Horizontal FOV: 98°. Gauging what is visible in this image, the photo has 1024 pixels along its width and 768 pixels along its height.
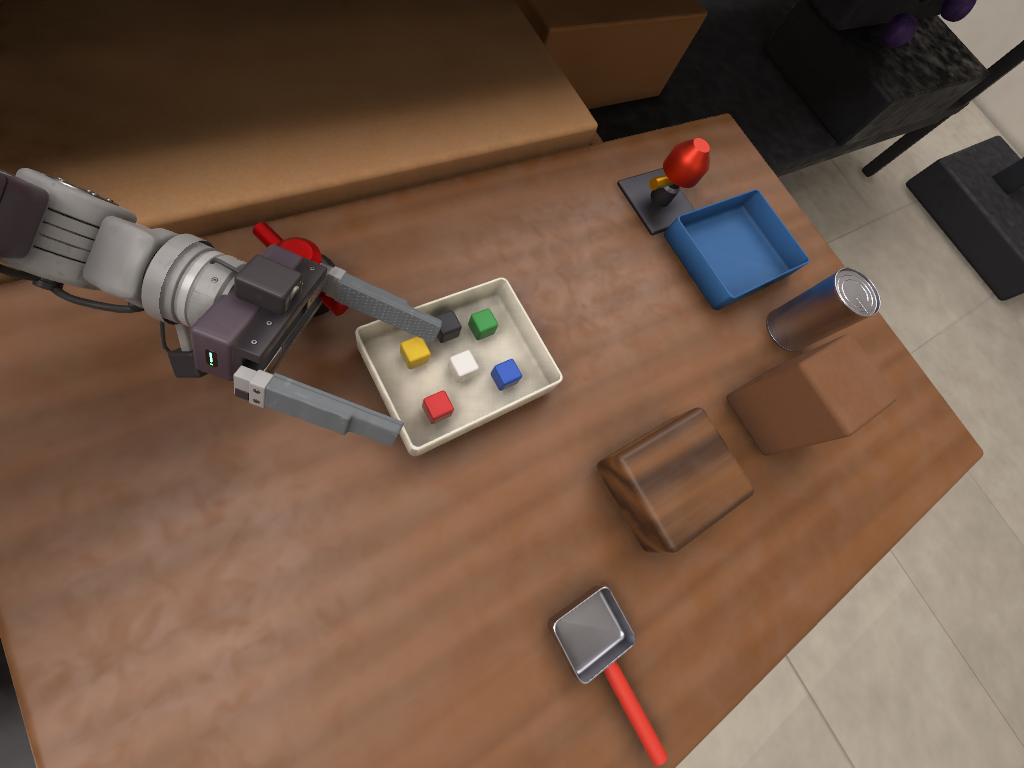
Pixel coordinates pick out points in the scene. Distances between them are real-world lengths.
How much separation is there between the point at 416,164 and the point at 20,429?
46.3 cm

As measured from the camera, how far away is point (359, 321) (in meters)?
0.486

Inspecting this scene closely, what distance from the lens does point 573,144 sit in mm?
659

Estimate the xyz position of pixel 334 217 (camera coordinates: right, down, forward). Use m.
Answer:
(-0.209, -0.196, 0.521)

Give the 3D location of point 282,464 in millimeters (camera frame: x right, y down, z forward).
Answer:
(-218, 76, 419)

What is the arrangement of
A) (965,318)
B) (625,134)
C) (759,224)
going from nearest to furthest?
(759,224), (625,134), (965,318)

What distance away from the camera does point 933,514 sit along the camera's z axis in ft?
5.412

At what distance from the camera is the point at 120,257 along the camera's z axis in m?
0.304

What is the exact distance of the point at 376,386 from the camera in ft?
1.515

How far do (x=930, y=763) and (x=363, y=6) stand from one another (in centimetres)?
232.2

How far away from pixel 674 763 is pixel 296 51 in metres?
0.894

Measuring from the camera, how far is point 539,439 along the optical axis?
494 mm

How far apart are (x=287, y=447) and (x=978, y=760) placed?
220.6 centimetres

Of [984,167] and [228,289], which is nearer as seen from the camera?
[228,289]

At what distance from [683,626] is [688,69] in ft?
5.562

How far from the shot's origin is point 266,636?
372mm

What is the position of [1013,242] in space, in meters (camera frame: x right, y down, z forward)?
(2.391, -0.675, 2.103)

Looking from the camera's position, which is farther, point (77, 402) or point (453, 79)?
point (453, 79)

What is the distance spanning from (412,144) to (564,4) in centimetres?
77.5

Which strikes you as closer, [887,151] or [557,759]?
[557,759]

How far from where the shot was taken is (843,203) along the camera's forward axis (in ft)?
7.090

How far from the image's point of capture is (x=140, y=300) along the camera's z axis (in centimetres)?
31.9

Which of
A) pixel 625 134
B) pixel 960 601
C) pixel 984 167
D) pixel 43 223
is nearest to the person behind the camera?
pixel 43 223
